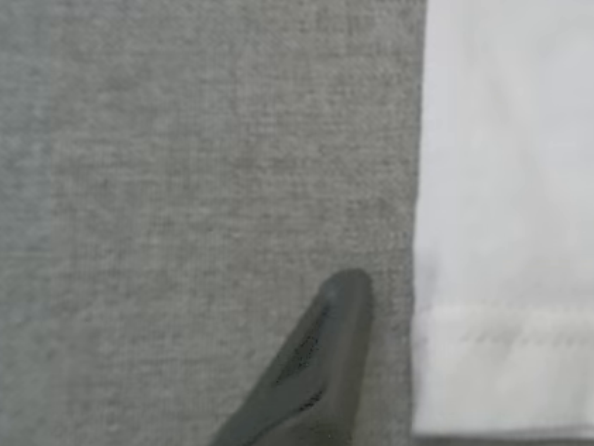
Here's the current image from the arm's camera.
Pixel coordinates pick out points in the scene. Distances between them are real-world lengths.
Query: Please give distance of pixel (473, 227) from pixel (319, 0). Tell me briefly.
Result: That's roughly 4.4 centimeters.
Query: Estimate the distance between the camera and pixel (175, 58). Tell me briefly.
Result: Looks like 11.3 centimeters.
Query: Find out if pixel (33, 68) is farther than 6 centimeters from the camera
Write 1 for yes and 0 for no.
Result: 1
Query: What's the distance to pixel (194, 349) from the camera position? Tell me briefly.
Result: The camera is 10.1 centimeters from pixel (194, 349).
